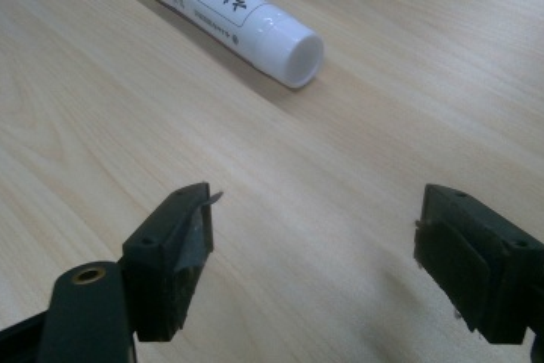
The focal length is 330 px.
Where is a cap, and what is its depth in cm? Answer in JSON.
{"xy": [289, 56], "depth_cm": 14.9}
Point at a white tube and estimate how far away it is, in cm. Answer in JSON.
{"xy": [251, 26], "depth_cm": 15.4}
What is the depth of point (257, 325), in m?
0.117
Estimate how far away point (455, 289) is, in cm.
7.9
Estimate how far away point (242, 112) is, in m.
0.166
